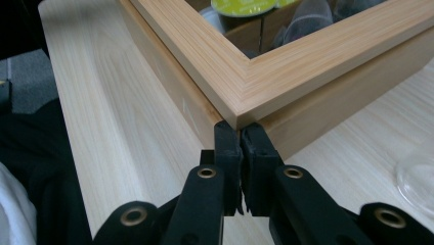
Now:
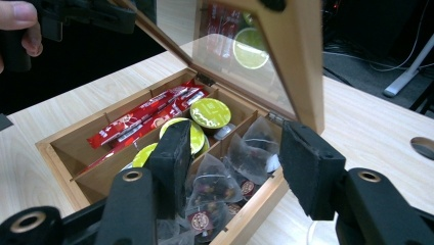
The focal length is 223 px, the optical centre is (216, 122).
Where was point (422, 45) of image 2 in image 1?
out of view
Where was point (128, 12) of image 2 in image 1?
out of view
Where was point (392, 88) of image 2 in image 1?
out of view
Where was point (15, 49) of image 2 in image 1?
out of view
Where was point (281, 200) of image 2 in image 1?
[389, 92]
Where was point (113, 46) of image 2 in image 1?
out of view
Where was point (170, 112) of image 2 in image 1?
out of view
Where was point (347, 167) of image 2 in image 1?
out of view
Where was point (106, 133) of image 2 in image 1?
out of view
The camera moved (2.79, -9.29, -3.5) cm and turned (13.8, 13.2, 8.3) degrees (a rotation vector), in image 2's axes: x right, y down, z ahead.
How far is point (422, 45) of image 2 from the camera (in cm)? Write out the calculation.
Match in image 1: out of view, so can't triangulate
Depth ≈ 157.3 cm
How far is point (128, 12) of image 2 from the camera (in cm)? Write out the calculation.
Match in image 1: out of view, so can't triangulate
Depth ≈ 22.2 cm
